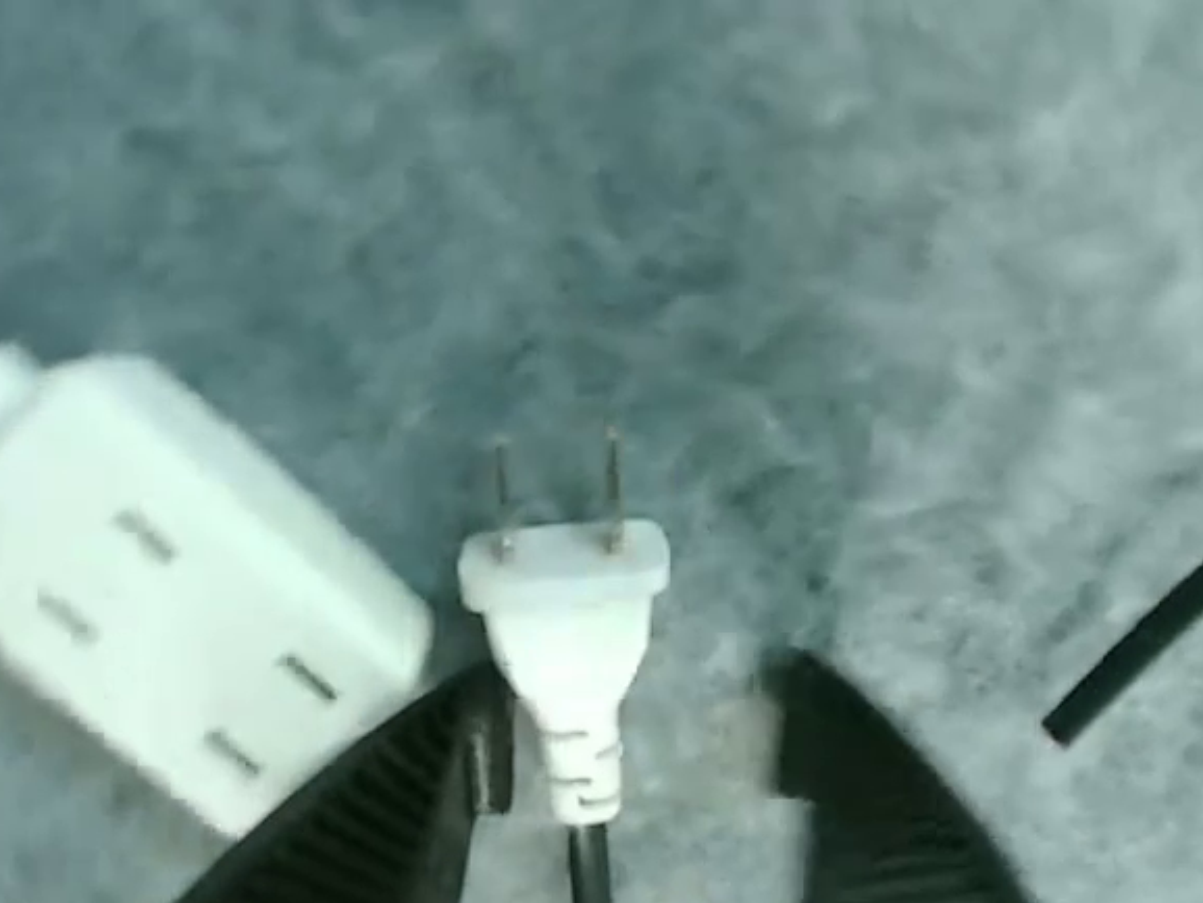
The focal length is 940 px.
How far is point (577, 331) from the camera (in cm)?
10.9
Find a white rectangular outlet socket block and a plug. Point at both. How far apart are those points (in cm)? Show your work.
White rectangular outlet socket block: at (146, 571), depth ≈ 9.6 cm
Plug: at (562, 594), depth ≈ 10.1 cm
Difference in the image plane ≈ 4.2 cm
Depth difference = 10.1 - 9.6 = 0.5 cm
Total distance = √(difference in the image plane² + depth difference²) = √(4.2² + 0.5²) = 4.2 cm
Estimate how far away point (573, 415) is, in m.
0.112
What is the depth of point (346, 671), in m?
0.101
